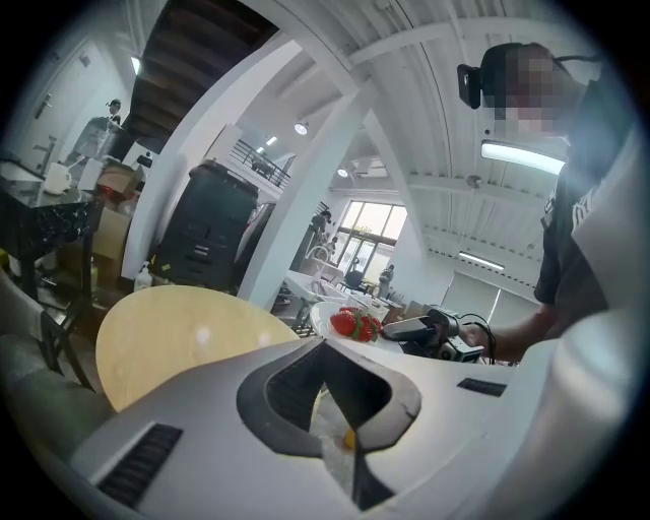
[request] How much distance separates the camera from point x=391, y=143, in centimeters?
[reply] Somewhere near 151.0 cm.
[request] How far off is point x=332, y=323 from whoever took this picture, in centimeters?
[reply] It's 19.5 cm away.
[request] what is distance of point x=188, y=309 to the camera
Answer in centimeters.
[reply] The depth is 35.8 cm.
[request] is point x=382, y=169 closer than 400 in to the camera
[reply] yes
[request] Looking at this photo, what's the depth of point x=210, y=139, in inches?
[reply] 51.9 in, roughly.
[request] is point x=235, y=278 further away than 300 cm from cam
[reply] no
